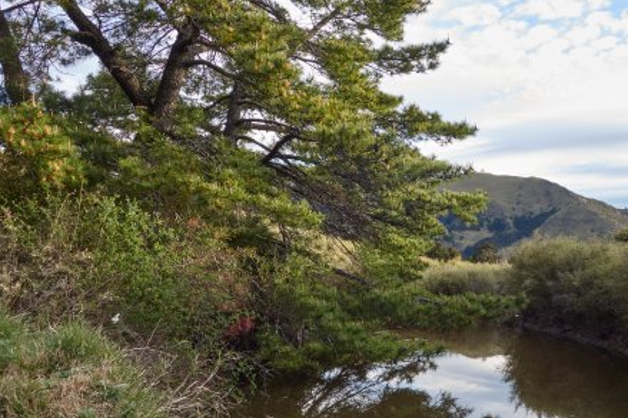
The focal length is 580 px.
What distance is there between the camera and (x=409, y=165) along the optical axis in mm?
11103

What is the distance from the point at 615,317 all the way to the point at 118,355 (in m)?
16.2

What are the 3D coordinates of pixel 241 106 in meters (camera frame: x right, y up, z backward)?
(-1.68, 2.36, -13.63)

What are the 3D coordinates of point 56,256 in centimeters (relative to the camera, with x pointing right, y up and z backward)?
(-323, -61, -740)

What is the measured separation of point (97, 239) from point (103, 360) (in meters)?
3.17

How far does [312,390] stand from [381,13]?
25.2 ft

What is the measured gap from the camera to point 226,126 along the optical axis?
43.1 feet

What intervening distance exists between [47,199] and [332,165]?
4.97 m

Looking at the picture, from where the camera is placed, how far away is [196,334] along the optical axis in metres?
8.30

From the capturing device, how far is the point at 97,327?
21.9 ft

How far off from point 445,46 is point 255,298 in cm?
737

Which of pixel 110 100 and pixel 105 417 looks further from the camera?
pixel 110 100

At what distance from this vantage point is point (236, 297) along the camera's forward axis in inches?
373

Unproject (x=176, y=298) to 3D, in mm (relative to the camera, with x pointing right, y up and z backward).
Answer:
(-1861, -1218, -7906)

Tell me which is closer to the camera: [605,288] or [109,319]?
[109,319]

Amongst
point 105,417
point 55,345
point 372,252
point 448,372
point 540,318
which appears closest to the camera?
point 105,417

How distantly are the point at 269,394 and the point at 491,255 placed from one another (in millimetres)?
24562

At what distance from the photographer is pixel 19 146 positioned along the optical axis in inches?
293

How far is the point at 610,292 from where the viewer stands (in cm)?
1600

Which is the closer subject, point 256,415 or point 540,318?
point 256,415

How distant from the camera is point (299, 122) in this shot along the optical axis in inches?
404

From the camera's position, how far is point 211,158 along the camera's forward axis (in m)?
9.87

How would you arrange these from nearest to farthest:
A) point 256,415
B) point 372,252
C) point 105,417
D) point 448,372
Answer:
1. point 105,417
2. point 256,415
3. point 372,252
4. point 448,372
